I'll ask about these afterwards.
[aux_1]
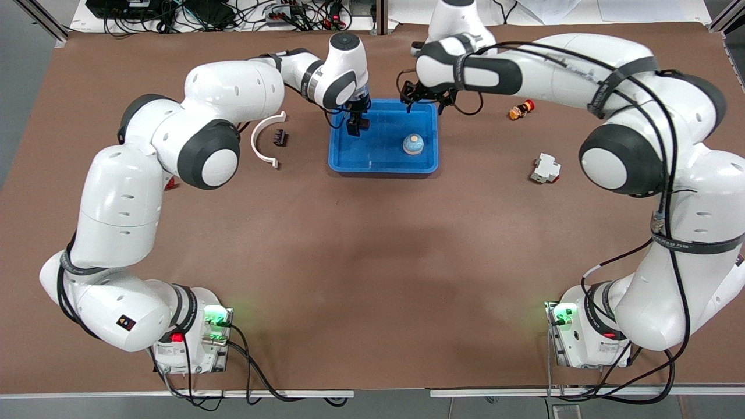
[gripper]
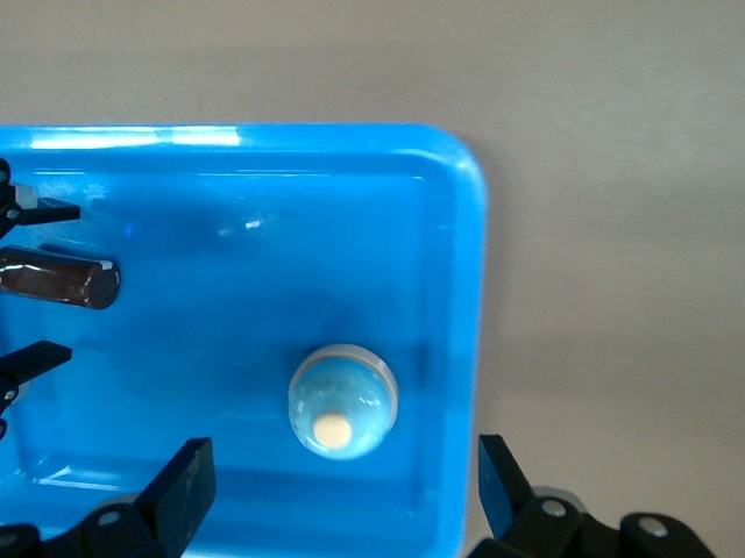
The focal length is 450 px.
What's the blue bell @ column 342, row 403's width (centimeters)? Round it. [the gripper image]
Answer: 6 cm
